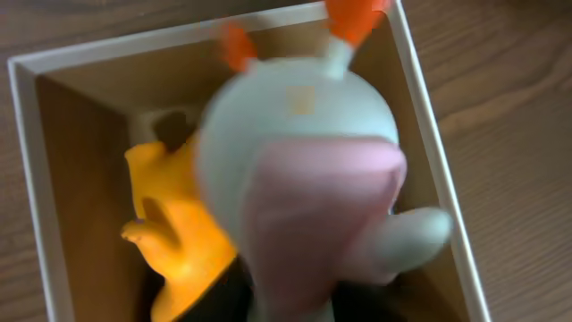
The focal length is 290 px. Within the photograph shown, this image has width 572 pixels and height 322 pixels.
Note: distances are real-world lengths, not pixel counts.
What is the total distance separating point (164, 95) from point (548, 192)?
323 mm

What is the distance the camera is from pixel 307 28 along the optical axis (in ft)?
0.499

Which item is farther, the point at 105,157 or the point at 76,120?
the point at 105,157

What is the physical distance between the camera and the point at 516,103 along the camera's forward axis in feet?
0.830

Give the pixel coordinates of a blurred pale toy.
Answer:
(295, 170)

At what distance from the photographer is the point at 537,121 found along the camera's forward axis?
0.829 feet

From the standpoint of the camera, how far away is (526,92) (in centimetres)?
25.5

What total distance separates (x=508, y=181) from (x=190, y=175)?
25.7 centimetres

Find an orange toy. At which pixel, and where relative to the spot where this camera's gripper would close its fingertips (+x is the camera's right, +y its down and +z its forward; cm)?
(174, 227), offset (-6.4, 0.4, 7.0)

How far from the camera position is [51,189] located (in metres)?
0.133

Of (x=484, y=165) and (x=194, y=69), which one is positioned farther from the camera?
(x=484, y=165)

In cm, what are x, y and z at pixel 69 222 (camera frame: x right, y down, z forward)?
(-10.6, 2.9, 13.9)

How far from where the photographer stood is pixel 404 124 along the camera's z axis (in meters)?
0.160

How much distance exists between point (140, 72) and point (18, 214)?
159mm

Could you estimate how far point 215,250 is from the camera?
16.5 centimetres

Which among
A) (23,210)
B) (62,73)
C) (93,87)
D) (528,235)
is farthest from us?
(528,235)

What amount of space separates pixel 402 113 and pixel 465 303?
0.102 metres

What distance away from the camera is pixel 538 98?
25.5 cm

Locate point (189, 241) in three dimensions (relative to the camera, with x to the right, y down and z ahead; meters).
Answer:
(-0.056, 0.046, 0.165)
